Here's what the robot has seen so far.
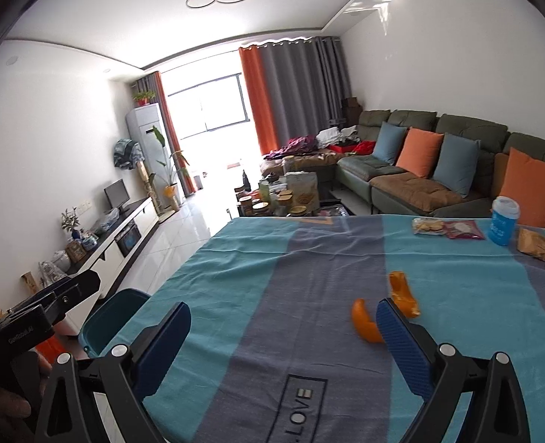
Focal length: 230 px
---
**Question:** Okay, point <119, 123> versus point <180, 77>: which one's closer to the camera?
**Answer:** point <119, 123>

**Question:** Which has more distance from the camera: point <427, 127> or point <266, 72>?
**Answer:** point <266, 72>

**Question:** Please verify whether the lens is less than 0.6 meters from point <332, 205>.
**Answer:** no

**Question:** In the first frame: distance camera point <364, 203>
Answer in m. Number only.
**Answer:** 2.10

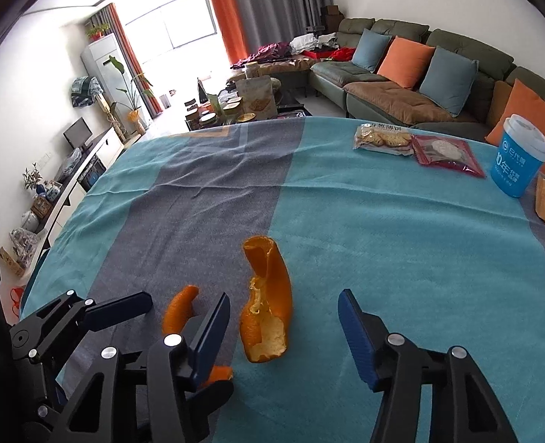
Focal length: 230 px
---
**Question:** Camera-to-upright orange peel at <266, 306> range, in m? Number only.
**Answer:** 0.12

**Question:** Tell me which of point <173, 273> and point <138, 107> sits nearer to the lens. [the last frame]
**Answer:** point <173, 273>

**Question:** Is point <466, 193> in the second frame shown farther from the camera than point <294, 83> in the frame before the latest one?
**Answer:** no

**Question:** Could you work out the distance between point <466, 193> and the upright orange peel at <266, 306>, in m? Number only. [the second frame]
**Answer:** 0.20

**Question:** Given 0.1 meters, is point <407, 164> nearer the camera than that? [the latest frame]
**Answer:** no

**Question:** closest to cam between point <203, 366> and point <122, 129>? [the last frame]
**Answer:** point <203, 366>

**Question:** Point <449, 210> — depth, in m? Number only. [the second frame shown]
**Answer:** 0.15

